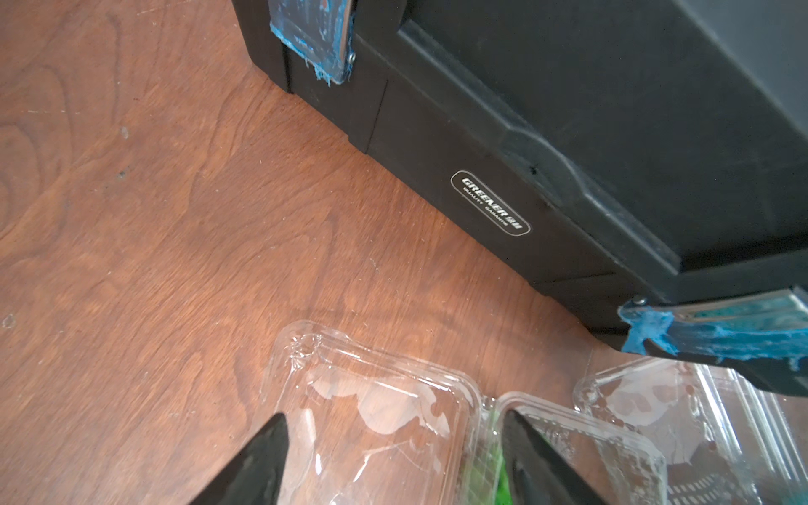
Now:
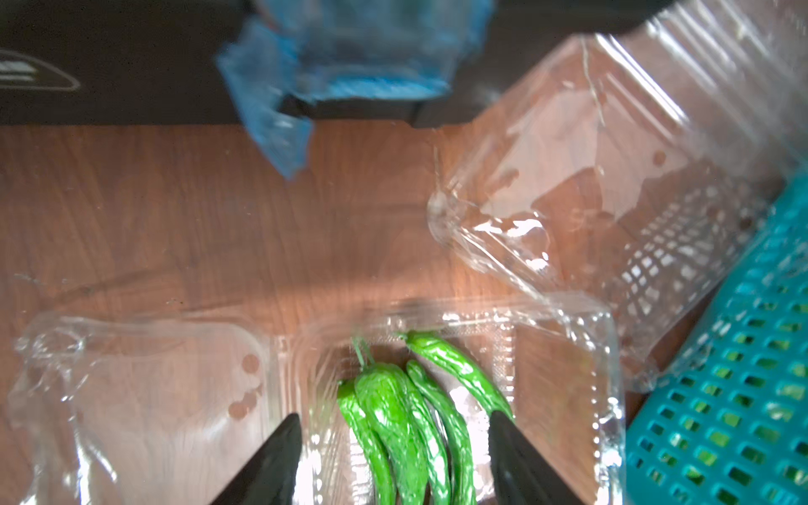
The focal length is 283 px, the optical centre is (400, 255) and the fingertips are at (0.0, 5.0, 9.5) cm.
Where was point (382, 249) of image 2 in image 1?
[544, 384]
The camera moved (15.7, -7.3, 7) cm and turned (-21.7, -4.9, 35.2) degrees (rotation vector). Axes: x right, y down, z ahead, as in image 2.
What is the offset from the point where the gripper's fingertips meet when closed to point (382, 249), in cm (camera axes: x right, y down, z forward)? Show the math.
Match in image 1: (544, 384)
Lens distortion: small
With the camera's turn undone = (544, 384) rotated by (21.7, 4.9, -35.2) degrees = (587, 166)
Disparity in x = 587 - 382 = 205 px
Pixels from centre = 587 - 400 = 187 px
Depth = (focal length * move right - pixels from centre * move ahead) / disparity = (283 * 15.7 - 187 * 7) / 205 = (4443.1 - 1309) / 205 = 3134.1 / 205 = 15.3 cm
Right of the camera = (x - centre x) * depth / focal length = (382 - 400) * 15.3 / 283 = -1.0 cm
Down from the camera = (y - centre y) * depth / focal length = (249 - 255) * 15.3 / 283 = -0.3 cm
From the fingertips = (right, down, depth) - fingertips = (-1.0, -0.3, 15.3) - (0.0, 5.0, 9.5) = (-1.0, -5.3, 5.8) cm
Would the fingertips close on that exact spot? no
